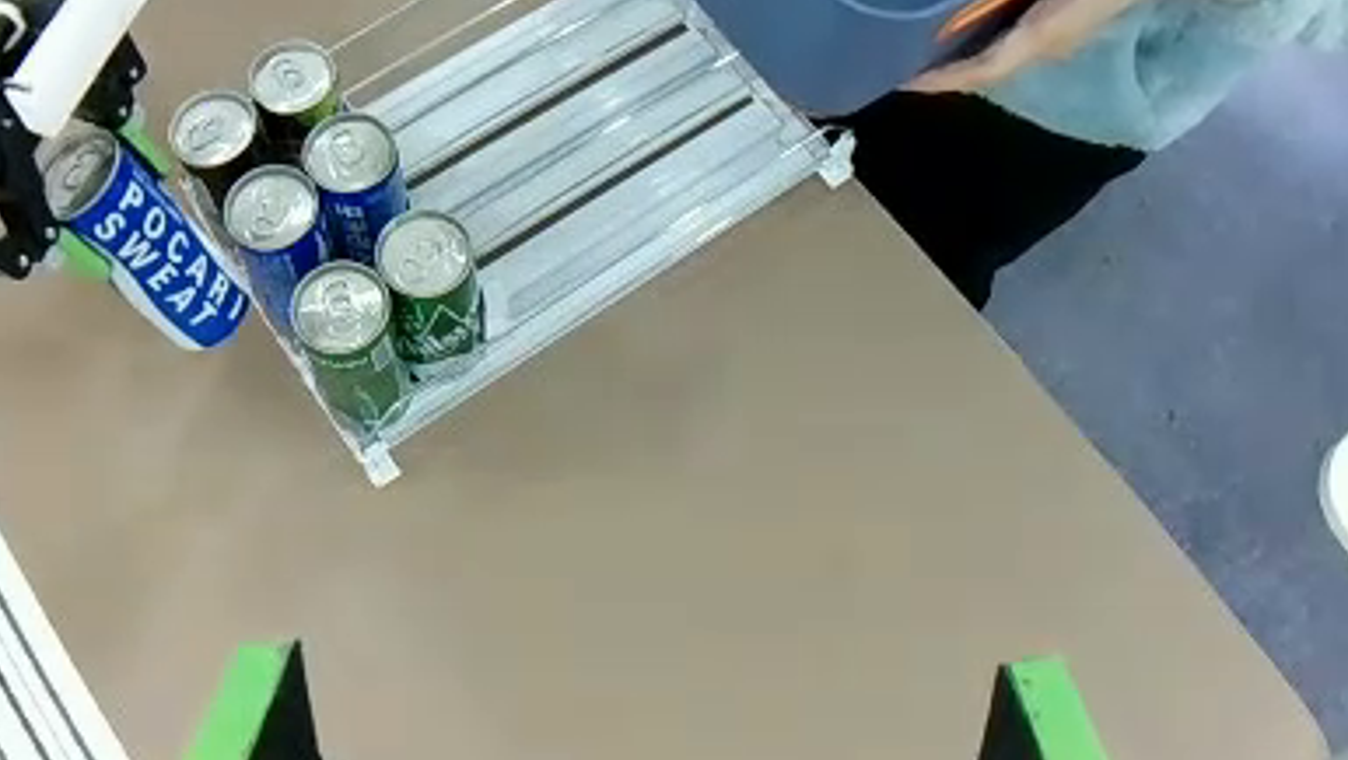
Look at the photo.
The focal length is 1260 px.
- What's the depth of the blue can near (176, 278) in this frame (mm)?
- 586mm
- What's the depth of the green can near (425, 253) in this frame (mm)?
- 650mm
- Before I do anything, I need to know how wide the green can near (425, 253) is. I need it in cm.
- 4.6cm
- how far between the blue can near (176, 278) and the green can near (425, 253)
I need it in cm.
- 13.2cm
